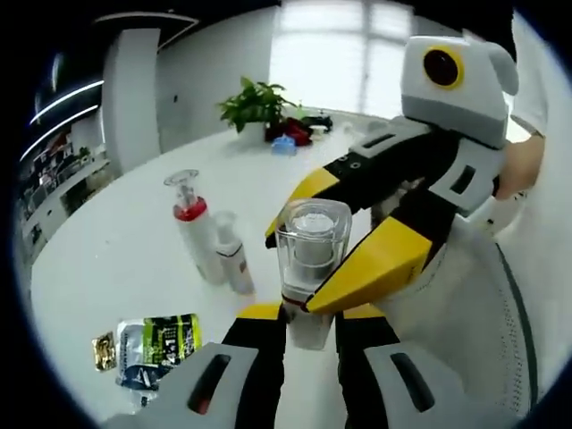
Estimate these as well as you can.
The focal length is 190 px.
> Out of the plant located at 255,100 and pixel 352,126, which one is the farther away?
pixel 352,126
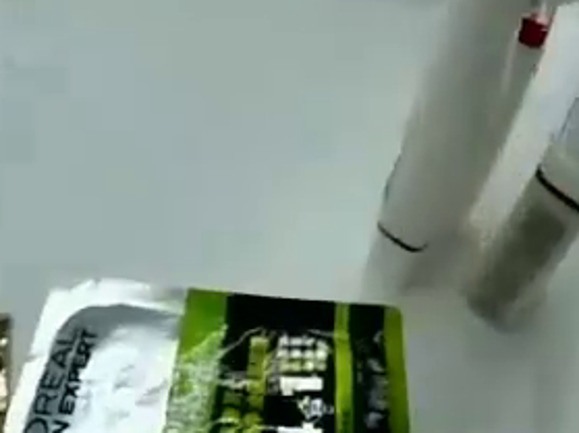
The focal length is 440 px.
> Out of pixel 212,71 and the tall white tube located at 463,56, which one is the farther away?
pixel 212,71
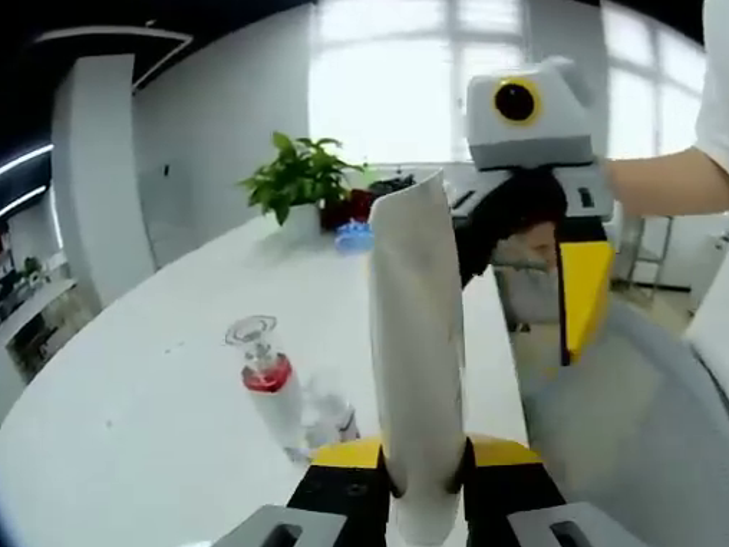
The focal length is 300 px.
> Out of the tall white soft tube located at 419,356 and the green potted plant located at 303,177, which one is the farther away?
the green potted plant
